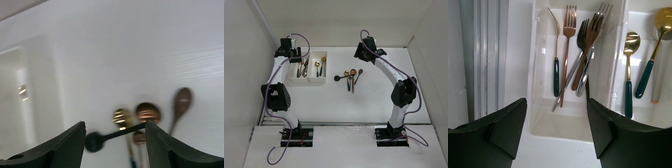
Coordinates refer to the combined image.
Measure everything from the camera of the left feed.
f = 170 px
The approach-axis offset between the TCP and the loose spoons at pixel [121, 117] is 10.8 centimeters.
